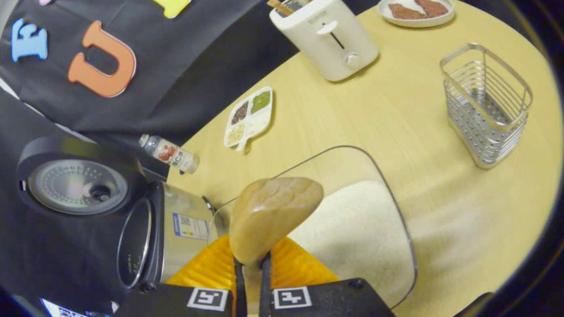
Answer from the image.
Query: What's the camera's distance to the cooker near column 170, row 233?
Result: 232 millimeters
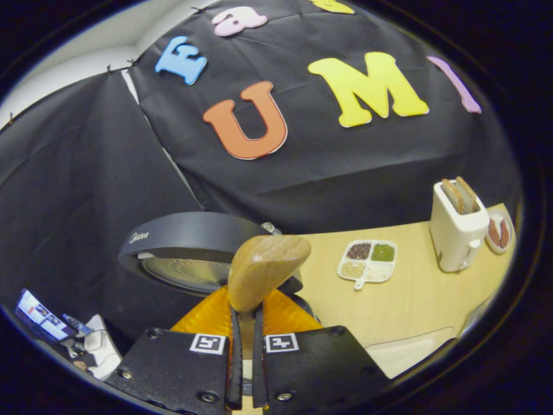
Query: What's the camera's distance to the surface at column 309, row 89?
Result: 508 millimeters
